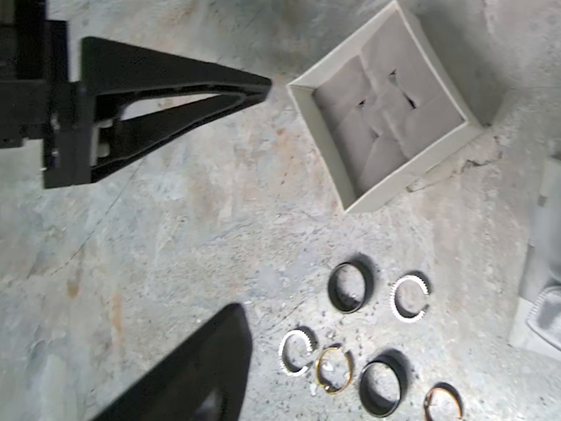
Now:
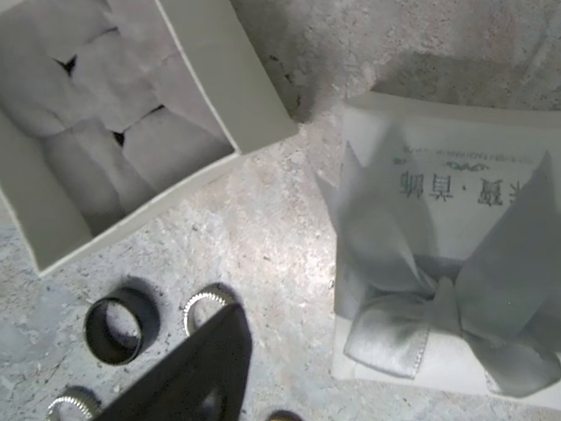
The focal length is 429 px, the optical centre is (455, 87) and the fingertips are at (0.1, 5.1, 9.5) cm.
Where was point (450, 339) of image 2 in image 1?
out of view
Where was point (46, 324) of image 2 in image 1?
[296, 275]
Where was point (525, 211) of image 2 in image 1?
out of view
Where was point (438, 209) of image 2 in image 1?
out of view
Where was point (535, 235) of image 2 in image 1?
out of view
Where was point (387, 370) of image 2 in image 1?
[554, 343]
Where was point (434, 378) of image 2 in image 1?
out of view
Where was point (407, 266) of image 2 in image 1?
out of view
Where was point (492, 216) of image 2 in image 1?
out of view
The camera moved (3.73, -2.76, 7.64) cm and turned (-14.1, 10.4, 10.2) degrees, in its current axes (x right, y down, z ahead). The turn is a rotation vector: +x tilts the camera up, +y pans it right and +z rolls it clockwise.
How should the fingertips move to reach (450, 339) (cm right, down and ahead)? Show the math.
Match in image 1: out of view, so can't triangulate
Estimated depth ≈ 11.0 cm
Right of the camera ≈ -0.1 cm
Down from the camera ≈ 6.0 cm
From the fingertips = (right, down, depth) - fingertips = (-0.1, 6.0, 11.0) - (0.1, 5.1, 9.5) = (-0.2, 0.9, 1.5) cm
Between the fingers? maybe
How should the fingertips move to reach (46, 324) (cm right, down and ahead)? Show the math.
Match in image 1: (296, 275)
Lens distortion: small
With the camera's turn undone = (296, 275) rotated by (14.1, -10.4, -10.2) degrees = (246, 200)
Disparity in x = 246 - 46 = 200 px
Pixels from centre = 246 - 455 = -209 px
Depth = (focal length * move right - pixels from centre * move ahead) / disparity = (429 * 3.73 - (-209) * 7.64) / 200 = (1600.17 - (-1596.76)) / 200 = 3196.93 / 200 = 16.0 cm
Right of the camera ≈ -15.4 cm
Down from the camera ≈ 8.3 cm
From the fingertips = (right, down, depth) - fingertips = (-15.4, 8.3, 16.0) - (0.1, 5.1, 9.5) = (-15.5, 3.2, 6.5) cm
Between the fingers? no
